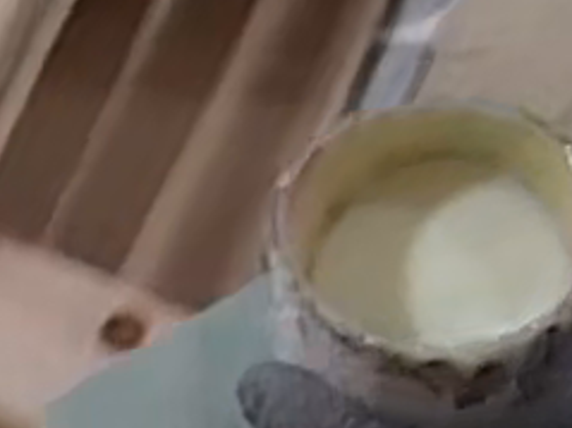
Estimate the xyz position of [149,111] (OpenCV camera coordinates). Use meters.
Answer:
(-0.060, -0.046, 0.735)

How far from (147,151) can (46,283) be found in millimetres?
110

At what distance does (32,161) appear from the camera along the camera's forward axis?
0.759 metres

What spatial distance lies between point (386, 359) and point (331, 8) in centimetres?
39.0

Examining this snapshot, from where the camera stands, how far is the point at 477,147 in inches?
16.73

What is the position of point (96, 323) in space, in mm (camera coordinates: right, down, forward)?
(-73, 43, 643)

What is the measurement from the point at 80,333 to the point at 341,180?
0.249 metres

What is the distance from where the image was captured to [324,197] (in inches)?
16.42

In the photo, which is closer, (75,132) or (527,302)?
(527,302)

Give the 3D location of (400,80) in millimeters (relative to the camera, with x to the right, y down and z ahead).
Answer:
(52, -61, 740)

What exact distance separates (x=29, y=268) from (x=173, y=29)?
0.154m

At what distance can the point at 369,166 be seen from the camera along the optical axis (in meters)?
0.419

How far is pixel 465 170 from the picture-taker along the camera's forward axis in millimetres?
425

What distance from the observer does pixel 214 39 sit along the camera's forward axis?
2.441 feet

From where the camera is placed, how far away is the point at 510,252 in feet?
1.392

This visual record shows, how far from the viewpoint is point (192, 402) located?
0.420m

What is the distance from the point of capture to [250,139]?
71.3cm

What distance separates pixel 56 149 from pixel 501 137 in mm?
379
